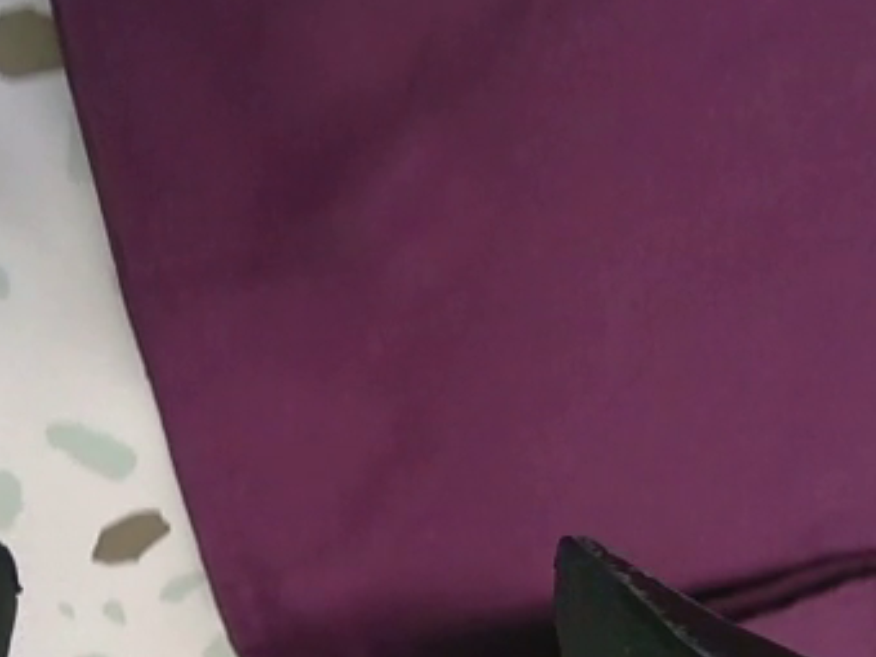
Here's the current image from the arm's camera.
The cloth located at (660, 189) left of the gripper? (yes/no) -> No.
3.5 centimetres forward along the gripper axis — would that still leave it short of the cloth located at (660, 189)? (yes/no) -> Yes.
